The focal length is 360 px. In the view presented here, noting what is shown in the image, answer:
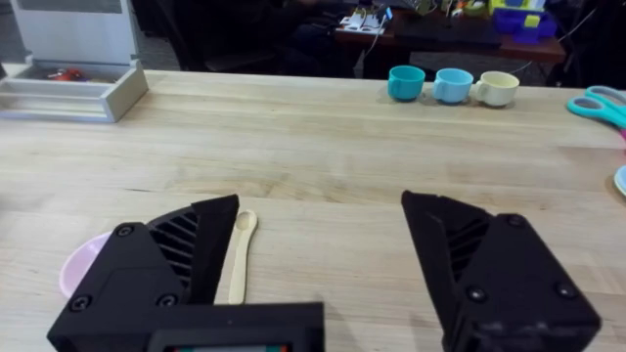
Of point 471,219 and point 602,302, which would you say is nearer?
point 471,219

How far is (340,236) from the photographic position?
36.4 centimetres

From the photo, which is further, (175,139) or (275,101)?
(275,101)

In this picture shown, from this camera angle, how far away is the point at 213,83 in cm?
62.8

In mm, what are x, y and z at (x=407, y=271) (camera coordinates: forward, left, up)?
(333, -84, -94)

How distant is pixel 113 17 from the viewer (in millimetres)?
542

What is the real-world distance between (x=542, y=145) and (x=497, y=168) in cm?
9.5

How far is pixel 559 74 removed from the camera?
1.555 metres

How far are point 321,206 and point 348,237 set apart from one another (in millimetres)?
51

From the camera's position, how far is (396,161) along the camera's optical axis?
0.459 metres

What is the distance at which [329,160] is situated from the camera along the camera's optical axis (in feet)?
1.505

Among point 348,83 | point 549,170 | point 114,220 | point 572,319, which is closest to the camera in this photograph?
point 572,319

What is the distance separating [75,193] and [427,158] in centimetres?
42.7

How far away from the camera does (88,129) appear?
513 mm

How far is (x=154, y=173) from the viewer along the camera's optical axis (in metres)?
0.438

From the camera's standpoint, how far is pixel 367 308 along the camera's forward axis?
0.998 ft

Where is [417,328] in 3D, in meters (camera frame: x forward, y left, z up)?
(0.291, -0.081, -0.128)

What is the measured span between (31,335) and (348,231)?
0.282m

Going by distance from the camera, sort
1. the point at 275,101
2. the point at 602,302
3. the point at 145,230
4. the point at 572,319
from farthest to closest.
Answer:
the point at 275,101
the point at 602,302
the point at 145,230
the point at 572,319

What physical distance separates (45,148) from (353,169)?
0.413m

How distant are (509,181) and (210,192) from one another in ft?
1.162

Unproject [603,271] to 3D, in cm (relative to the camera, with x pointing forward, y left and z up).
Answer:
(33.4, -26.7, -9.4)

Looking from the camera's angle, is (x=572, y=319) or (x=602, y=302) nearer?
(x=572, y=319)
